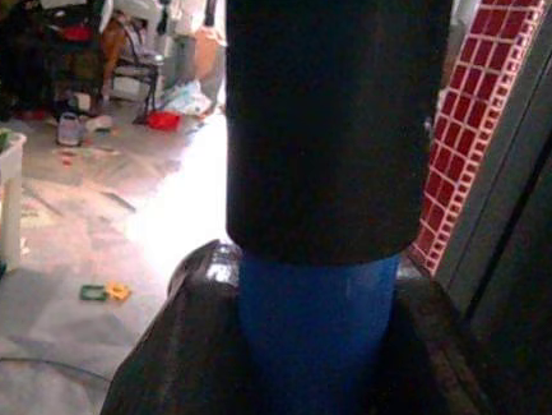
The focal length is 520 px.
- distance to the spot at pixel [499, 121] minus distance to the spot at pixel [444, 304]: 79 centimetres
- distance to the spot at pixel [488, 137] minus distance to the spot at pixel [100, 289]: -53 centimetres
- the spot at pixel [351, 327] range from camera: 6 centimetres
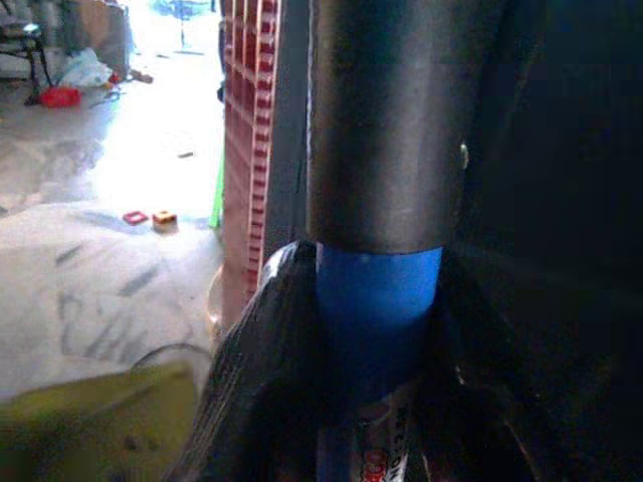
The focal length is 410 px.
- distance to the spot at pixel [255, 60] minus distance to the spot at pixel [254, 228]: -11 centimetres
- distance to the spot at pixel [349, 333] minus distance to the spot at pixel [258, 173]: -42 centimetres
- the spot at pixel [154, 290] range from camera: 115 centimetres
